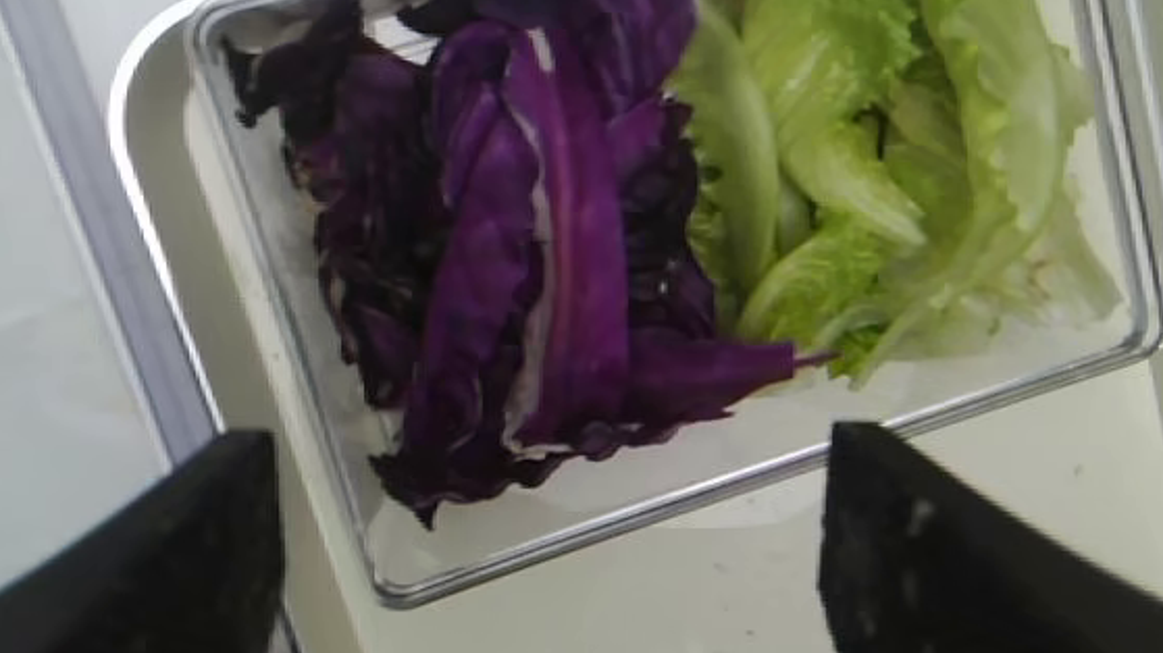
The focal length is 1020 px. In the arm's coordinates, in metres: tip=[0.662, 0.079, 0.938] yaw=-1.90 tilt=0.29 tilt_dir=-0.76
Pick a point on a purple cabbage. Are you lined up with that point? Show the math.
Purple cabbage: pixel (527, 229)
Going straight down, the gripper lands at: (484, 334)
Gap right in the picture ≈ 0.010 m
Gap up in the picture ≈ 0.024 m
Picture right, in the arm's axes = (cos(yaw), sin(yaw)) = (cos(-1.90), sin(-1.90)) = (-0.323, -0.946)
Picture up, in the arm's axes = (-sin(yaw), cos(yaw)) = (0.946, -0.323)
Move = gap right × picture right + gap up × picture up = 0.010 × (-0.323, -0.946) + 0.024 × (0.946, -0.323) = (0.019, -0.017) m
Target = tip + move = (0.662, 0.079) + (0.019, -0.017) = (0.681, 0.062) m
Length of the move = √(0.019² + (-0.017)²) = 0.025 m
Lined up (within 0.02 m)? 0.025 ≥ 0.02, so no
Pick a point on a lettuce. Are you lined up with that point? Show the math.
Lettuce: pixel (879, 125)
Going straight down, the gripper lands at: (484, 334)
Gap right in the picture ≈ 0.094 m
Gap up in the picture ≈ 0.048 m
Picture right, in the arm's axes = (cos(yaw), sin(yaw)) = (cos(-1.90), sin(-1.90)) = (-0.323, -0.946)
Picture up, in the arm's axes = (-sin(yaw), cos(yaw)) = (0.946, -0.323)
Move = gap right × picture right + gap up × picture up = 0.094 × (-0.323, -0.946) + 0.048 × (0.946, -0.323) = (0.015, -0.104) m
Target = tip + move = (0.662, 0.079) + (0.015, -0.104) = (0.677, -0.025) m
Length of the move = √(0.015² + (-0.104)²) = 0.105 m
Lined up (within 0.02 m)? 0.105 ≥ 0.02, so no
